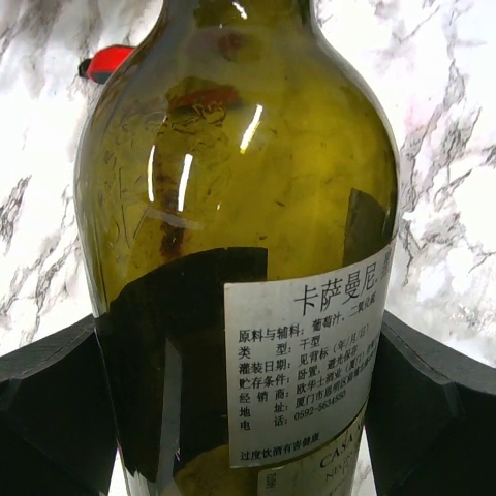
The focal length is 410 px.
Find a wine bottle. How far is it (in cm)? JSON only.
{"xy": [237, 164], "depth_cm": 6.6}
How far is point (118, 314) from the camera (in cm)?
8.1
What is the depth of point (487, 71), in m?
0.266
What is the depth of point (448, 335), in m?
0.231
